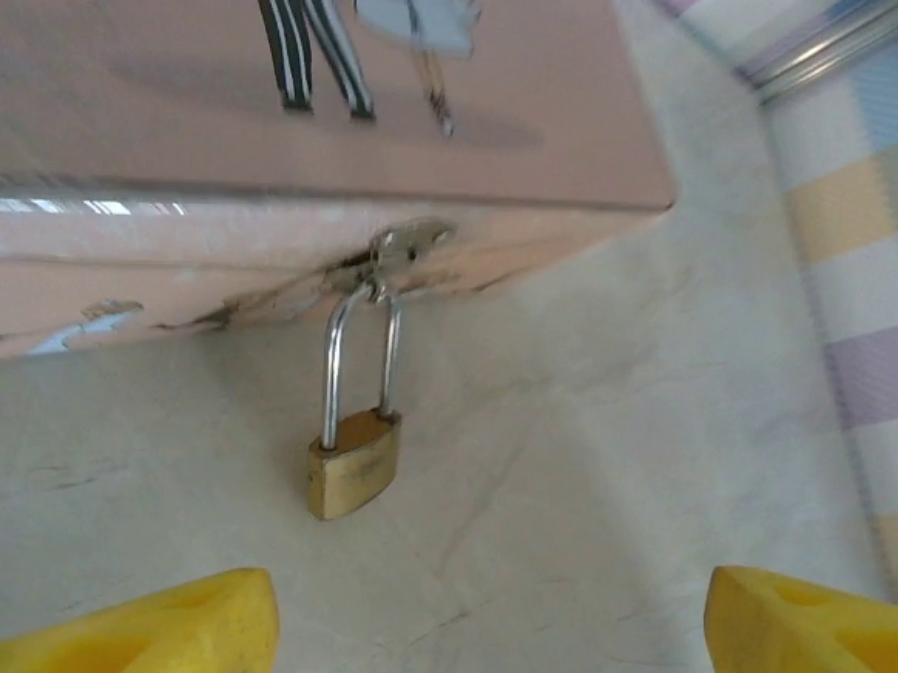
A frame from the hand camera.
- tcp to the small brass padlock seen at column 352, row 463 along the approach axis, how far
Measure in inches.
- Roughly 2.9 inches ahead of the tips.
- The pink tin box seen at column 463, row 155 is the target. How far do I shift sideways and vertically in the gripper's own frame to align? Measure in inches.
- It's 0.2 inches left and 2.2 inches up.
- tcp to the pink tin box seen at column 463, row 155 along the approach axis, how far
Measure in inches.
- Roughly 3.1 inches ahead of the tips.
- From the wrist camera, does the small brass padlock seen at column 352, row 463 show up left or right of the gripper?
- I'm going with left.
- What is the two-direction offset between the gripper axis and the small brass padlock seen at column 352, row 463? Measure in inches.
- Move 1.5 inches left and 1.0 inches down.
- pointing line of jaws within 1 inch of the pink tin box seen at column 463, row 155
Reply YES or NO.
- NO
